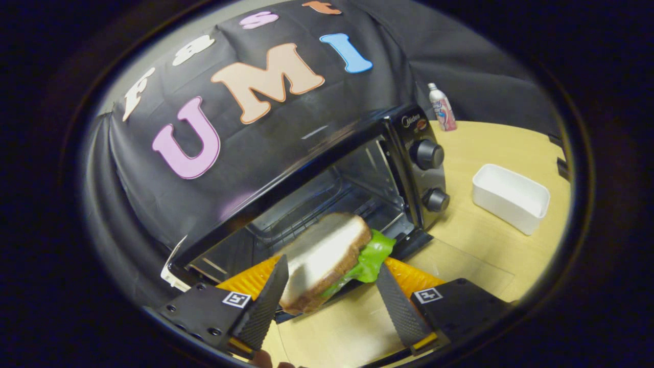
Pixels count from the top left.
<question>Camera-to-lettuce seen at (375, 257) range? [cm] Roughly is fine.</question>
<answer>About 13 cm.</answer>
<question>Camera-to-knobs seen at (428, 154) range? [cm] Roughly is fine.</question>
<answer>About 14 cm.</answer>
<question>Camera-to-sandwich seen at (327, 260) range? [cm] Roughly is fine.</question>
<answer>About 14 cm.</answer>
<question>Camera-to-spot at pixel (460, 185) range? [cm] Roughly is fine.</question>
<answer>About 25 cm.</answer>
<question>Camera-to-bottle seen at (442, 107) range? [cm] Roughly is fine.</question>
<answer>About 38 cm.</answer>
